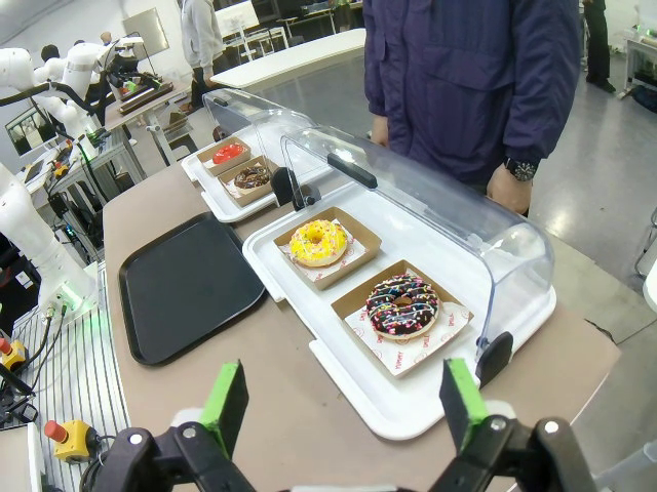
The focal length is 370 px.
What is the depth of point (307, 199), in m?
0.680
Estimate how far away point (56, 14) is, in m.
3.677
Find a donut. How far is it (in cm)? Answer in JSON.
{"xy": [402, 302], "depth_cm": 46.0}
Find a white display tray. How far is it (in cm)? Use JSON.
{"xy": [397, 407], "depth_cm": 39.3}
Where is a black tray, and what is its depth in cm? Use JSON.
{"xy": [188, 282], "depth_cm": 64.8}
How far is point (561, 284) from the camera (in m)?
1.281
